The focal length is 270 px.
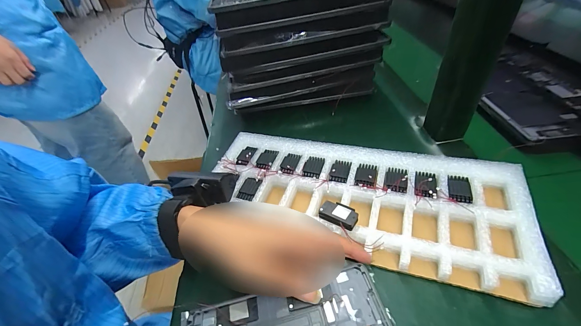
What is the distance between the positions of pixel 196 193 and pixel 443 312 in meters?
0.258

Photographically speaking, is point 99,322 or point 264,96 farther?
point 264,96

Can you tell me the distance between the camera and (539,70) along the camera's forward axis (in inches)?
18.90

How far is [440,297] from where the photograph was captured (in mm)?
251

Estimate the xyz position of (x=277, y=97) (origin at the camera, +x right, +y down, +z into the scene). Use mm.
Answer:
(-23, -111, 458)

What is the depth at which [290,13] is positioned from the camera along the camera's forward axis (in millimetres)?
369

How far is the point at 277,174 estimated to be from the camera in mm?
355

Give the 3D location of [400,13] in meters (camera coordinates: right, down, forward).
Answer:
(0.416, -0.566, 1.024)

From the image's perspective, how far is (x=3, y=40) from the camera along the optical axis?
653 millimetres

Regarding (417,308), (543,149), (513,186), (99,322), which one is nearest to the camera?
(99,322)

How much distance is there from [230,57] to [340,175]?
0.238 meters

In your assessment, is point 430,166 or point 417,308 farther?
point 430,166

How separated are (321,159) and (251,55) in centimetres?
18.7

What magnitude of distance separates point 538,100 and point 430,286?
378 mm

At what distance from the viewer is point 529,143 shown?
0.358 m

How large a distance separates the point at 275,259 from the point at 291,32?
311 millimetres

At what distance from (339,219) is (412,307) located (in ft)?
0.335

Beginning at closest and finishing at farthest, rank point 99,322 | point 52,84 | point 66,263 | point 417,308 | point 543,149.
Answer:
point 66,263
point 99,322
point 417,308
point 543,149
point 52,84

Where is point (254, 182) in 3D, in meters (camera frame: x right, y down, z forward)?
(-0.048, 0.026, 0.360)

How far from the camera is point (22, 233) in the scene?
0.530 ft

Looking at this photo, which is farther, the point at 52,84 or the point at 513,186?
the point at 52,84

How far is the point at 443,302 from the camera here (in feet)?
0.815

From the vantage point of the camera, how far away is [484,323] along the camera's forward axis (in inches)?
9.16
